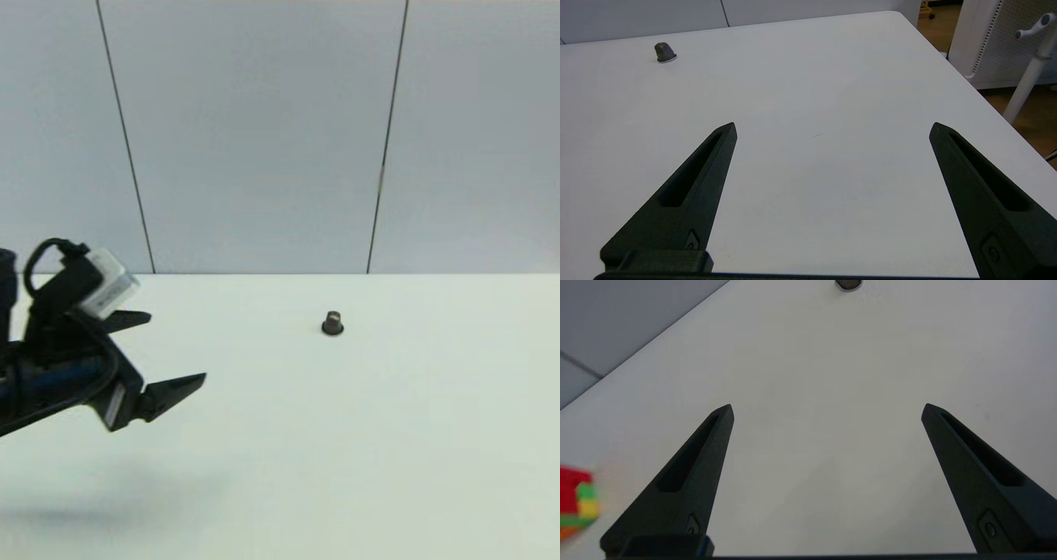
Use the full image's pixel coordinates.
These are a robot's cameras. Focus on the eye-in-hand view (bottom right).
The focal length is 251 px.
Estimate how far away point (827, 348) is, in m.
0.302
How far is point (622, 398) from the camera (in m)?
0.321
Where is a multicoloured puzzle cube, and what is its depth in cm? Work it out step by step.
Position in the image: (575, 498)
Edges: (579, 470), (579, 531)
Apparent size = 531 − 470 = 61 px
Actual size ≈ 6.5 cm
Distance from the camera = focal length × actual size ÷ apparent size = 251 × 6.5 ÷ 61 = 26.7 cm
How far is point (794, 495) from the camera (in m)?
0.235
